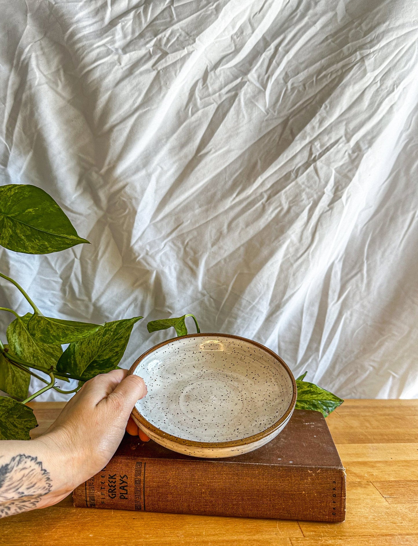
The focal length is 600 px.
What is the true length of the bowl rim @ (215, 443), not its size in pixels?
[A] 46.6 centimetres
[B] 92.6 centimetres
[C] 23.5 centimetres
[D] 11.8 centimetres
D
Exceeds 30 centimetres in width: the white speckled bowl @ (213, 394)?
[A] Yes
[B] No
B
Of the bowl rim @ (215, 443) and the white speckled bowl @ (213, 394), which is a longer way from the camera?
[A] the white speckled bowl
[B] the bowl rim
A
